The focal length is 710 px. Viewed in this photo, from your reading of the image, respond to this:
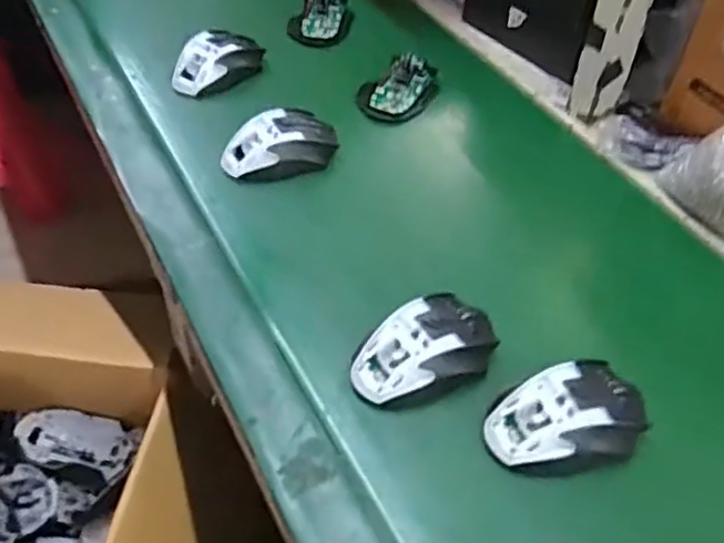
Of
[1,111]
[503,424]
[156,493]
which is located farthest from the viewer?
[1,111]

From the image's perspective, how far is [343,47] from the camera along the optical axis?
861 mm

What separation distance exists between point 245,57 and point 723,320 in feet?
1.917

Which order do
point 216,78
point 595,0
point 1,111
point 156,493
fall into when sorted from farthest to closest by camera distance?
1. point 1,111
2. point 216,78
3. point 595,0
4. point 156,493

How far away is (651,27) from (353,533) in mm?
609

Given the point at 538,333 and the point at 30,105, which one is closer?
the point at 538,333

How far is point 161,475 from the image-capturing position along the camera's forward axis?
2.053 ft

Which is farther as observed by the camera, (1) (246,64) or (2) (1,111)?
(2) (1,111)

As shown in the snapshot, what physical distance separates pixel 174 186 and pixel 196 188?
0.021 metres

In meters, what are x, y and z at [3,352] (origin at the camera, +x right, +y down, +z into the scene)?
(-0.355, 0.081, 0.704)

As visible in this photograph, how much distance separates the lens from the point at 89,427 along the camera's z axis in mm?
775

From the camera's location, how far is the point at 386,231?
68.1 centimetres

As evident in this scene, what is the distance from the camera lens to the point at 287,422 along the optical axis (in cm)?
50.4

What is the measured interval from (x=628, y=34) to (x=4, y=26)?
1.333 m

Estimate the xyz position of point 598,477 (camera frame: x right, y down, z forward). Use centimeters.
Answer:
(24.0, 20.9, 72.0)

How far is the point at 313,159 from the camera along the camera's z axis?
698 millimetres

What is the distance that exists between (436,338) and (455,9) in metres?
0.582

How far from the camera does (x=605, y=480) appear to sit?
0.718 meters

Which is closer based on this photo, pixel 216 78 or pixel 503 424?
pixel 503 424

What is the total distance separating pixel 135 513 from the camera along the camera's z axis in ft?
1.954

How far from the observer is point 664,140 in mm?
715

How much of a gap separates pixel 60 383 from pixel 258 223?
26.4cm

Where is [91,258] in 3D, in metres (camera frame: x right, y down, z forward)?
(-0.678, -0.032, 1.778)
